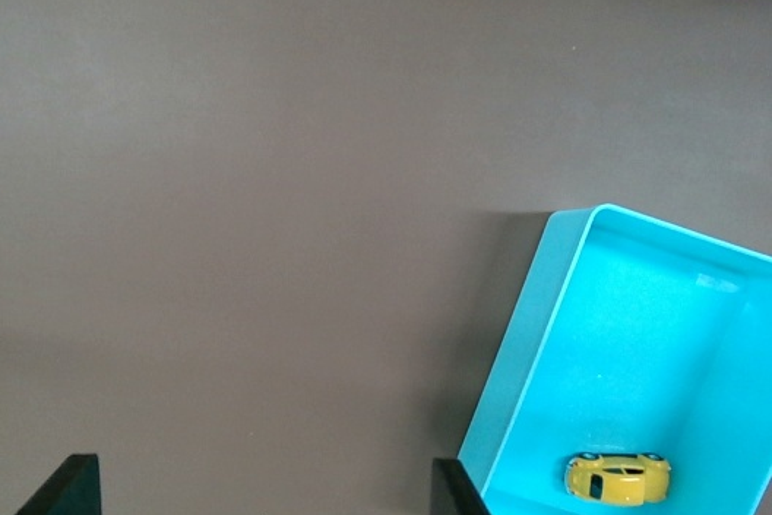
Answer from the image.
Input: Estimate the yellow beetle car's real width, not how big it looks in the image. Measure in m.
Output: Approx. 0.050 m
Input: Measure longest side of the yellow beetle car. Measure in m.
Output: Approx. 0.101 m
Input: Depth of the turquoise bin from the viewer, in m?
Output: Approx. 0.579 m
